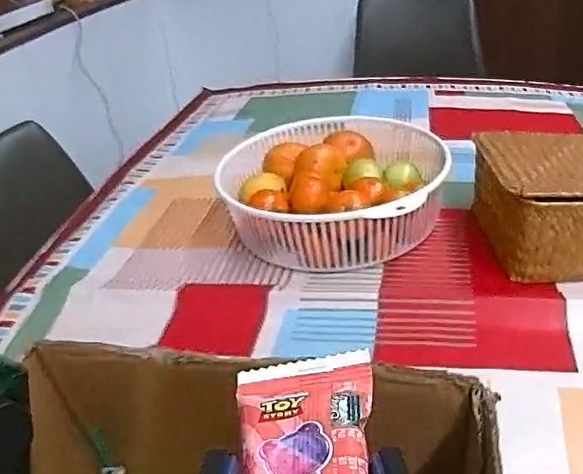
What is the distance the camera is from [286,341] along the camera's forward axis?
1.479ft

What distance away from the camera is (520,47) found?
2116 mm

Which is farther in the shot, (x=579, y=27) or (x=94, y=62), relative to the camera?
(x=579, y=27)

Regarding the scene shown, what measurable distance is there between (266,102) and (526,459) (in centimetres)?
86.1

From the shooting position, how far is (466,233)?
0.55 m

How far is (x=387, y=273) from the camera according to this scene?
1.680 ft

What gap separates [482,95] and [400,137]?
40.8 cm

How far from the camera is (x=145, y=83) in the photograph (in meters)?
1.85

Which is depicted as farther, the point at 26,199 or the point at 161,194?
the point at 26,199

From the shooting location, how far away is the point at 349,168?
0.58 m

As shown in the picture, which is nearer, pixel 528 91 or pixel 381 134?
pixel 381 134

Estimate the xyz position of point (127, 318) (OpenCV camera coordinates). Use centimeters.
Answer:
(-16.4, 7.8, 50.9)

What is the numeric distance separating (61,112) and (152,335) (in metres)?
1.16

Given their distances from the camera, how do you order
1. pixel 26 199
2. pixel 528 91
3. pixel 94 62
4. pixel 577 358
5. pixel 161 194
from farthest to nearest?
1. pixel 94 62
2. pixel 528 91
3. pixel 26 199
4. pixel 161 194
5. pixel 577 358

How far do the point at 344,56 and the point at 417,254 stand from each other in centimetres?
150.1

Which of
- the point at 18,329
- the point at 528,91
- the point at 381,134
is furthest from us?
the point at 528,91

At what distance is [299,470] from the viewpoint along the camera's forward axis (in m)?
0.11

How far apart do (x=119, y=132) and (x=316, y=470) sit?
5.721 ft

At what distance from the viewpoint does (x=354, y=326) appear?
0.45 metres

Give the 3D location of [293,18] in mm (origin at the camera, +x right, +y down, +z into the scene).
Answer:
(5, -803, 1828)

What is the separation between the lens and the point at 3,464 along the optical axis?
0.381 ft

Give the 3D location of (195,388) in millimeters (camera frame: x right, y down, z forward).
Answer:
(-46, 71, 242)

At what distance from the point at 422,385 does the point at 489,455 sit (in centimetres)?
4.4
